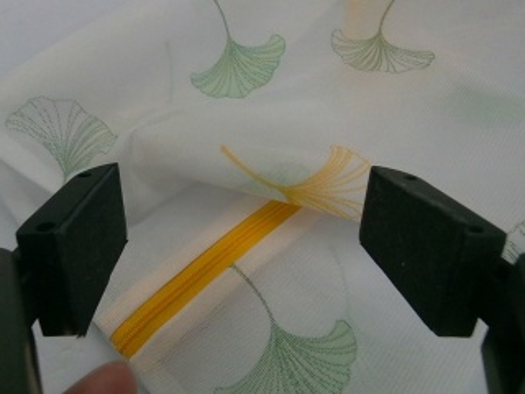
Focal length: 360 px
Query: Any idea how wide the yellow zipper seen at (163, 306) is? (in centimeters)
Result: 1.1 centimeters
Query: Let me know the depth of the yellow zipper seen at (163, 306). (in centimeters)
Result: 14.1 centimeters
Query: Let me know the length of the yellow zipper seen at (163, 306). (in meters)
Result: 0.092 meters
